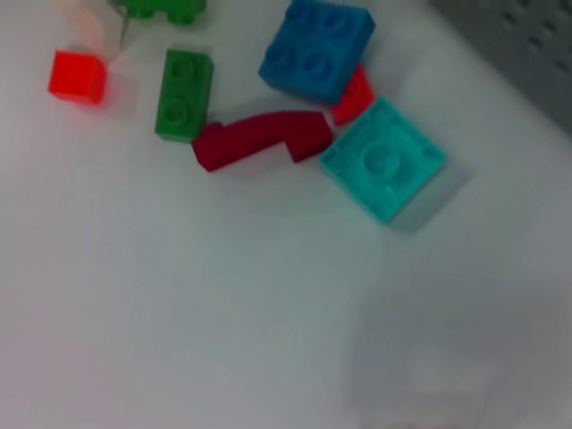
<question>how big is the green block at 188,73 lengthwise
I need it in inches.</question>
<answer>1.3 in</answer>
